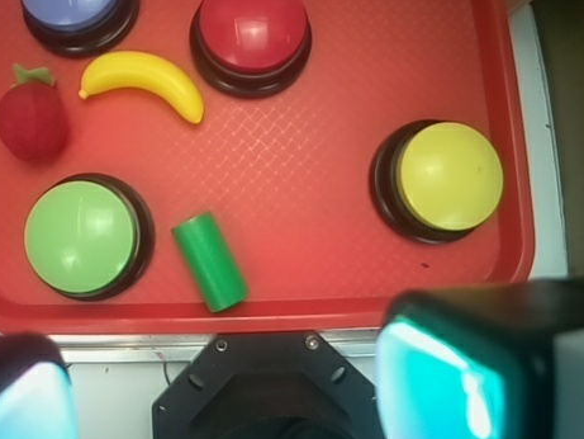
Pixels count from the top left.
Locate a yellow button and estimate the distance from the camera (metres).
(450, 178), 0.280 m
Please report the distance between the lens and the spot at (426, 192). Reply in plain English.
0.280 m from the camera.
